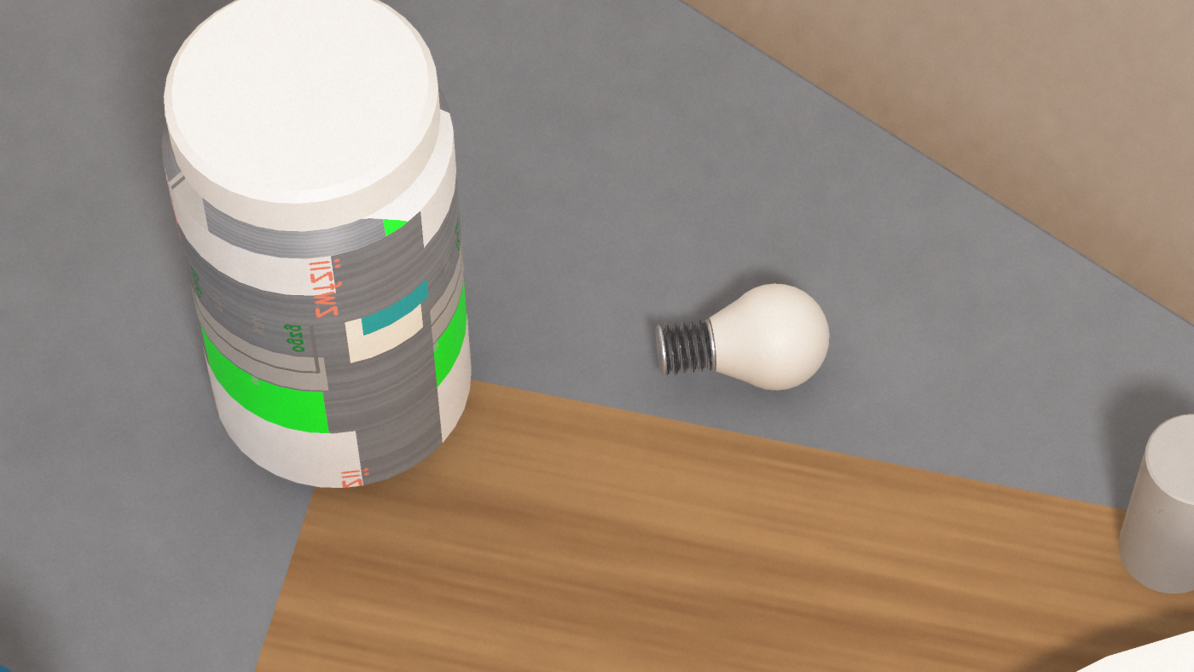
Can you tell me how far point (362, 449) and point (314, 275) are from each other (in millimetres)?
81

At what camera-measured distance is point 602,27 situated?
33.70 inches

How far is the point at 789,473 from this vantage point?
77.7 centimetres

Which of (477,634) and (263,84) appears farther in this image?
(477,634)

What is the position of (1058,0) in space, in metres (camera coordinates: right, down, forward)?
(0.208, -0.151, 1.356)

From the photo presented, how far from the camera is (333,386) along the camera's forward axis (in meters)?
0.73

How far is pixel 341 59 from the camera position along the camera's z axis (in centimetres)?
68.5

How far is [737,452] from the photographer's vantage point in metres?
0.78

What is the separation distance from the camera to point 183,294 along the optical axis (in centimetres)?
80.8

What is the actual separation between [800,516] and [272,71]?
0.19 m

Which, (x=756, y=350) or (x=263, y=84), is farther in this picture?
(x=756, y=350)

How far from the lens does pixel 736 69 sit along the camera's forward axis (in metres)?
0.85

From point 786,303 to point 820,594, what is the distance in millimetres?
76

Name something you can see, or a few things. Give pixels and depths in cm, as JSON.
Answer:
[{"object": "jar", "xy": [321, 234], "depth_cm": 67.9}]

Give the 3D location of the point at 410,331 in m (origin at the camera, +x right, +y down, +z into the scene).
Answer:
(-0.045, -0.001, 0.721)

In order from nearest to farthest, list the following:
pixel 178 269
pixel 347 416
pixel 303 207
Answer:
pixel 303 207 < pixel 347 416 < pixel 178 269

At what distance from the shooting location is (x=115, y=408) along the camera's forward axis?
78.9 centimetres

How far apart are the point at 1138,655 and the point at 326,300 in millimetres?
212
